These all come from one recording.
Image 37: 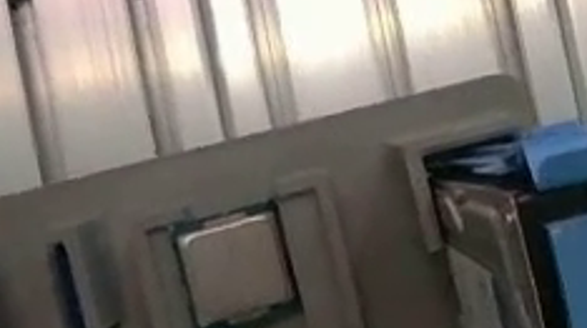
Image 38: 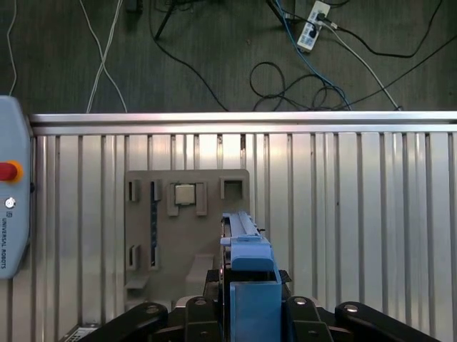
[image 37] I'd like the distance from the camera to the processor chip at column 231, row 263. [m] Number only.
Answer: 0.318
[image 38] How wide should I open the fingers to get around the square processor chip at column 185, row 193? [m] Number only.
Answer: 0.033
